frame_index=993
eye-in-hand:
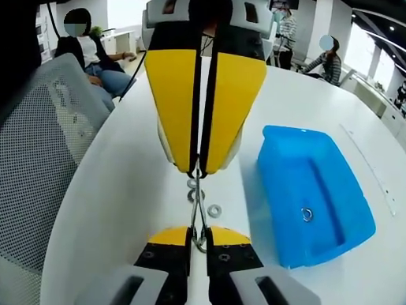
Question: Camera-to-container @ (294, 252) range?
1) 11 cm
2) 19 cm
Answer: 1

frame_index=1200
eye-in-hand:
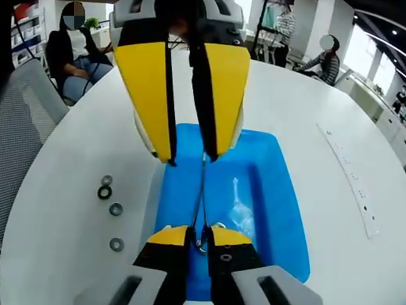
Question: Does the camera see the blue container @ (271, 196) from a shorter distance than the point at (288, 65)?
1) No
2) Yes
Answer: 2

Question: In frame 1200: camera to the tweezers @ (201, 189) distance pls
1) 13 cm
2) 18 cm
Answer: 2

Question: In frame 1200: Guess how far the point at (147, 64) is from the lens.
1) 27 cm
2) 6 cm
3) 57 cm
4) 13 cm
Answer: 2

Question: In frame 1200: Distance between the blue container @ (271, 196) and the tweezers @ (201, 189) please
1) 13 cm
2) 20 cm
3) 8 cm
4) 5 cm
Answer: 3

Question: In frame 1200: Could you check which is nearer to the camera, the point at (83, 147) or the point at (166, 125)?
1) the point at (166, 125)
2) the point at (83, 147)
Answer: 1

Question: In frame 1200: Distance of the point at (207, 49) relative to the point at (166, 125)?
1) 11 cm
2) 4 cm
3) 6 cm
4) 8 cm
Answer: 2

